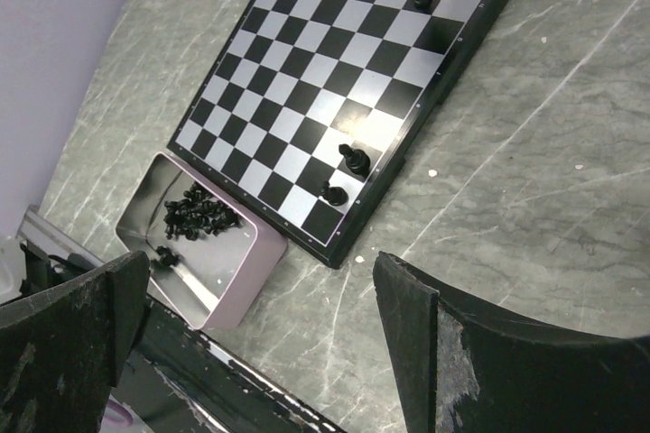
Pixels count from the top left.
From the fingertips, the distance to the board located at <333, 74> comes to 0.289 m.
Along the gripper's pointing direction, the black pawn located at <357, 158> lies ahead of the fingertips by 0.172 m.
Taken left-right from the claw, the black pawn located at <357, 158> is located 0.075 m to the right.
